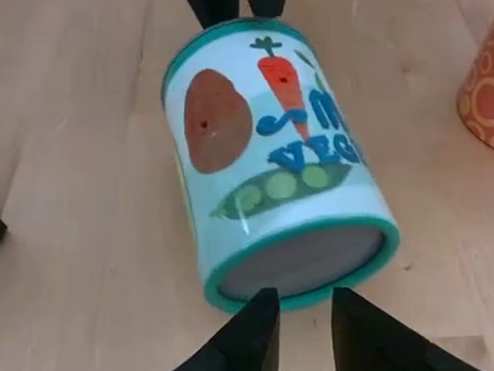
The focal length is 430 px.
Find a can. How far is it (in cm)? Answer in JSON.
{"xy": [295, 228], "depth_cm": 10.8}
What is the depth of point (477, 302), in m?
0.163
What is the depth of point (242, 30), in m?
0.142
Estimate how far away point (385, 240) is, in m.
0.127
